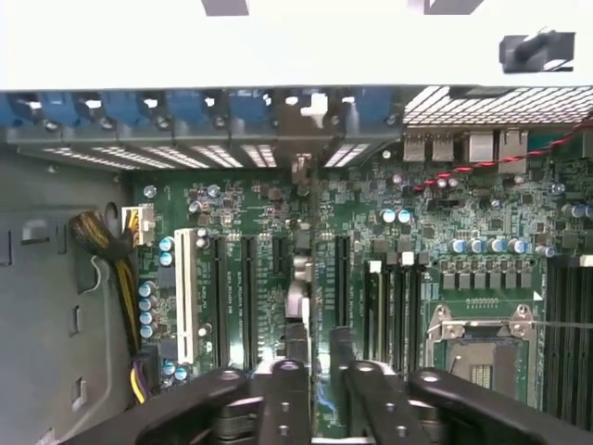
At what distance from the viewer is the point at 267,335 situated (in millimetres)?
243

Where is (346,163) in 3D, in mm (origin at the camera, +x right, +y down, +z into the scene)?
(30, -37, 215)

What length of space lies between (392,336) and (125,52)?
0.220m

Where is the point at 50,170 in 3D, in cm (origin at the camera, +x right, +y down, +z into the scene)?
(-11.2, -2.6, 16.5)

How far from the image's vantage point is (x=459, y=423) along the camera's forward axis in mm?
91

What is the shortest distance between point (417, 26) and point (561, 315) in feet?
0.787

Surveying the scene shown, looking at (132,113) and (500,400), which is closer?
(500,400)

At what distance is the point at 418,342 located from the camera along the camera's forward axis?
0.242m

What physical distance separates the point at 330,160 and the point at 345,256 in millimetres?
67

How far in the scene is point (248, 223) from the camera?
0.786 feet

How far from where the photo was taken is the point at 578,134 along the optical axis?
0.218 meters

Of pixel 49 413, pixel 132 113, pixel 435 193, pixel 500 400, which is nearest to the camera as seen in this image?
pixel 500 400

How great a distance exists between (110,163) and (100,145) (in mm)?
56

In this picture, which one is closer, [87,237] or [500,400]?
[500,400]

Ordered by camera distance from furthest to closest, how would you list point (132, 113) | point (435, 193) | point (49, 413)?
point (435, 193), point (49, 413), point (132, 113)

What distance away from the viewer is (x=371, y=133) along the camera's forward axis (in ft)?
0.426

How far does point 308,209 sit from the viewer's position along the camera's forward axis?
0.786 ft

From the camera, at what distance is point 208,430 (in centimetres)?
9.4

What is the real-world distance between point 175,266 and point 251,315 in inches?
2.30

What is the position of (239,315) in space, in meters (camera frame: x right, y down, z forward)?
(-0.037, 0.059, 0.241)

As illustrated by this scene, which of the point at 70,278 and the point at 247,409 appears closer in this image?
the point at 247,409

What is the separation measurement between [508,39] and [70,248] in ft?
0.648

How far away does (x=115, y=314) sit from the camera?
223 millimetres
